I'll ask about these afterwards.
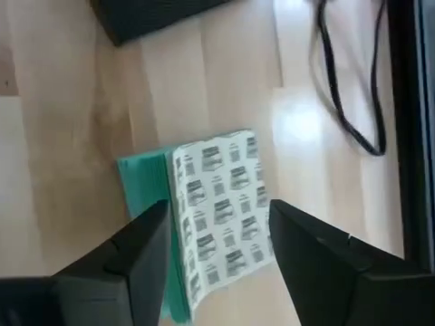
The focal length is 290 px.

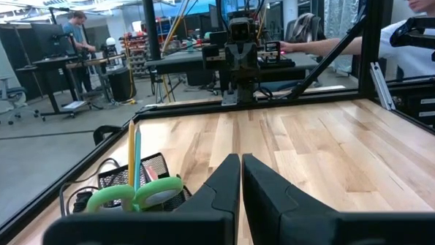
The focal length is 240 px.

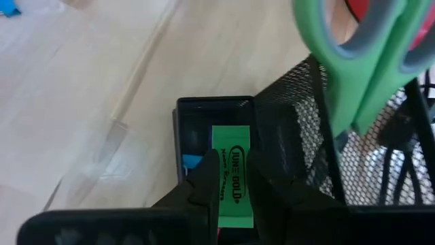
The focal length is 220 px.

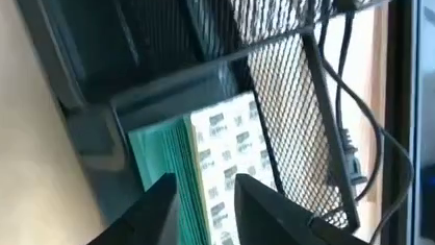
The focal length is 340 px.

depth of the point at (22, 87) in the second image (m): 4.060
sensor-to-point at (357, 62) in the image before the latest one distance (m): 0.084
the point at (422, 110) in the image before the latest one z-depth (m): 0.099
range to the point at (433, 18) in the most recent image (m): 2.516
